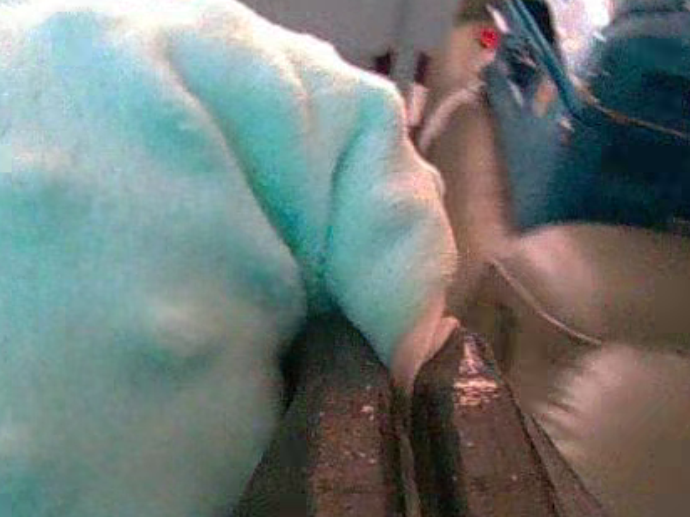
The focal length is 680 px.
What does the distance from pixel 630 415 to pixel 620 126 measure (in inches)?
14.41

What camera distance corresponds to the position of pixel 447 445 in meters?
0.067

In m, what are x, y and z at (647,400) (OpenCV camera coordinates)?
(0.199, 0.094, 0.448)

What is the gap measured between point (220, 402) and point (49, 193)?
2.9 cm

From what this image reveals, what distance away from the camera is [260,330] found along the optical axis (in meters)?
0.081

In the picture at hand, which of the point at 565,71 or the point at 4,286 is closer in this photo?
the point at 4,286

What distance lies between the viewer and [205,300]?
76 mm

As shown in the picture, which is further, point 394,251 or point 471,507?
point 394,251

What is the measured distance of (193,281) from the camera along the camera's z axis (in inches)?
2.97

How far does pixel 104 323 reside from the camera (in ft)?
0.228

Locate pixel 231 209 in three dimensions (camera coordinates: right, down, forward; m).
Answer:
(-0.013, -0.006, 0.081)

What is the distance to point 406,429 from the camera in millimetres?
80

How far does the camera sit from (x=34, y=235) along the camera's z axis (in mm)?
70

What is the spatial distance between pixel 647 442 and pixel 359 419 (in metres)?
0.414

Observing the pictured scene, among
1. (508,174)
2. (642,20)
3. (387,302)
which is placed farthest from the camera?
(508,174)

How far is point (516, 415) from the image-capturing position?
7.1 cm

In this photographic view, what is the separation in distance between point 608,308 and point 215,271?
0.523m

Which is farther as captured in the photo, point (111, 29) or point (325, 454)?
point (111, 29)

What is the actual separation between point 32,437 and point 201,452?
1.7 cm

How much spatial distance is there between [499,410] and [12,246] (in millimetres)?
53

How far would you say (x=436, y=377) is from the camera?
0.255 feet

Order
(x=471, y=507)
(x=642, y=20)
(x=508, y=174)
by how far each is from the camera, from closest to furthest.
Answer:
(x=471, y=507) → (x=642, y=20) → (x=508, y=174)

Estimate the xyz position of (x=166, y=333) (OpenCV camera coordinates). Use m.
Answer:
(-0.019, 0.008, 0.071)
